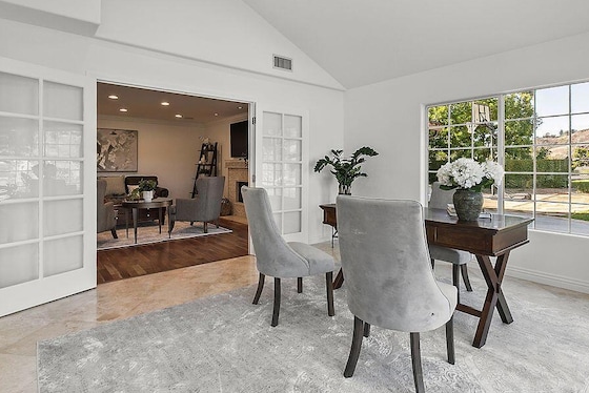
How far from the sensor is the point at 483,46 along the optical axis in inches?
150

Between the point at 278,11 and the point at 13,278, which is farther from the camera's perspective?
the point at 278,11

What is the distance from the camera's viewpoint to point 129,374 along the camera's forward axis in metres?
1.93

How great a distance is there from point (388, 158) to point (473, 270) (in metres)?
1.83

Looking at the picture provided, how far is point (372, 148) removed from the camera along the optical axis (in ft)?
17.1

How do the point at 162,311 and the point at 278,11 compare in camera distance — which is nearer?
the point at 162,311

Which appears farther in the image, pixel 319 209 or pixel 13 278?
pixel 319 209

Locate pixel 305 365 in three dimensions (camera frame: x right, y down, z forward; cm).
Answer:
(6, 98, 205)

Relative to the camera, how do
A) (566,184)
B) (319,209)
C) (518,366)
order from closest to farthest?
1. (518,366)
2. (566,184)
3. (319,209)

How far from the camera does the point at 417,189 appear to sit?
15.5ft

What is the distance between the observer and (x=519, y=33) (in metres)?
3.49

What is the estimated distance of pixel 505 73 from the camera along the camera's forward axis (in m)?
3.81

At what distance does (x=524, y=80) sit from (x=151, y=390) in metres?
4.24

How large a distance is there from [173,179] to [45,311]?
7.22m

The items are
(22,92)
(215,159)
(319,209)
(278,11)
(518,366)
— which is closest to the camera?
(518,366)

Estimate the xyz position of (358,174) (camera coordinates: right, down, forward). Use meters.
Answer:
(0.91, -0.31, 5.05)

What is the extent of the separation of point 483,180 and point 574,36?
2132 mm

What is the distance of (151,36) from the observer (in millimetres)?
3520

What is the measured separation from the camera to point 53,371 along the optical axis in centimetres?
195

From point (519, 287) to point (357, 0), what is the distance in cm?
334

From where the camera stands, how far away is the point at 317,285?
3470 millimetres

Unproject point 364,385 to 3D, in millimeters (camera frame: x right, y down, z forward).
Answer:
(367, 994, 1876)

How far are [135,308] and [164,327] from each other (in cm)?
51
